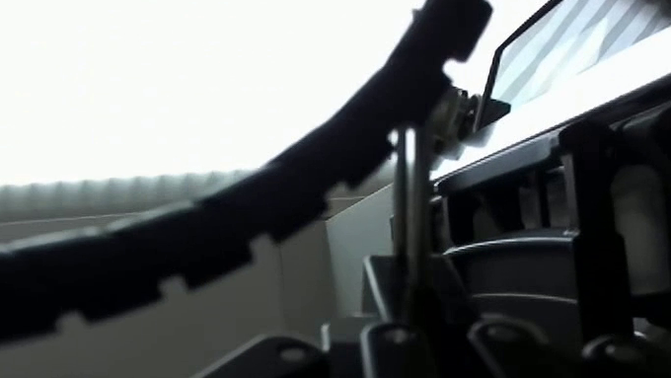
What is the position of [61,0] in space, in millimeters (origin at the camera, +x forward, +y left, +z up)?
(1669, 640, 440)

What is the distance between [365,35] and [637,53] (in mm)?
1455

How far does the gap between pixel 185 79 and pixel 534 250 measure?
137.3 cm

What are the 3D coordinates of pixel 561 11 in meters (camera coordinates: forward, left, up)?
(0.582, -0.172, 0.135)

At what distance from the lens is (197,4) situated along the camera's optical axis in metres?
1.751

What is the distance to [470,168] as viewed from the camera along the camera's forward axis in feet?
1.875

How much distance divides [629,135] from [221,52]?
1436mm

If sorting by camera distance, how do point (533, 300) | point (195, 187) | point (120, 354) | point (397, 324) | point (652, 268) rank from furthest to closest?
point (195, 187), point (120, 354), point (533, 300), point (652, 268), point (397, 324)

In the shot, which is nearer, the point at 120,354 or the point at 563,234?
the point at 563,234

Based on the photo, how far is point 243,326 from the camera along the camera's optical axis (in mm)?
1551

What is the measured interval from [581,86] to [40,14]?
1472 mm

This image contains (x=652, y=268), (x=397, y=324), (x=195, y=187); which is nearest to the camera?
(x=397, y=324)

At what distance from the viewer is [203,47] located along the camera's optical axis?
1739 millimetres

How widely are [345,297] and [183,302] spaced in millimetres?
367

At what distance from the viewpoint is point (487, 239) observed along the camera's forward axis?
537 millimetres

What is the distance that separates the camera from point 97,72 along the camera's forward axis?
5.465ft

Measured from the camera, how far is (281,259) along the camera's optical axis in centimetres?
160.0

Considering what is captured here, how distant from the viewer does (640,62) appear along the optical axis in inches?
16.86

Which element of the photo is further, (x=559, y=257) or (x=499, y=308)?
(x=499, y=308)

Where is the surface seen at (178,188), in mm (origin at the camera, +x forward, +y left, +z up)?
(1674, 370, 2)

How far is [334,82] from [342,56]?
0.070m

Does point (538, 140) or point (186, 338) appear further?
point (186, 338)

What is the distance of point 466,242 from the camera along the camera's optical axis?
599 mm
